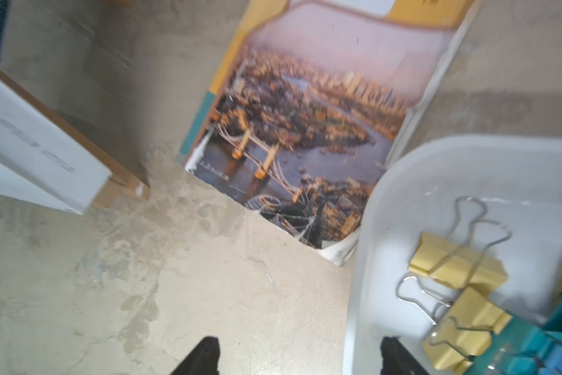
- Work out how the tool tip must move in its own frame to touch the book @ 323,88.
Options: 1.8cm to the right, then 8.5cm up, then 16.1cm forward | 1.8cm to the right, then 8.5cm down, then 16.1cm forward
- 1.8cm to the right, then 8.5cm up, then 16.1cm forward
